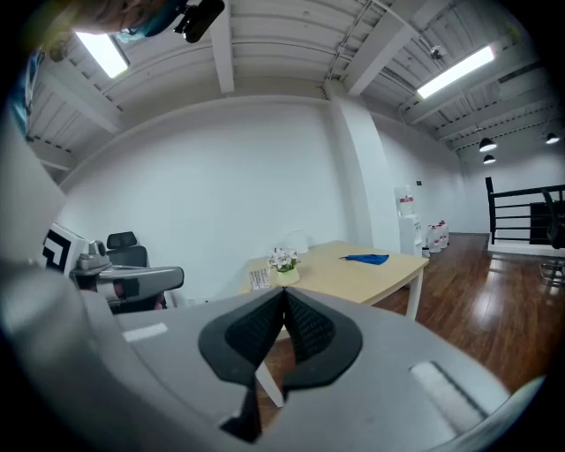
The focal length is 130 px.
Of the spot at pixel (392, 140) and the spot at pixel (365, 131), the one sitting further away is the spot at pixel (392, 140).
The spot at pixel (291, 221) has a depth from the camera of 5 ft.
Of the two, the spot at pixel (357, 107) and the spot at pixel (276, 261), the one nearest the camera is the spot at pixel (276, 261).
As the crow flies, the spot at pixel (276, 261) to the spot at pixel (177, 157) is 5 ft.
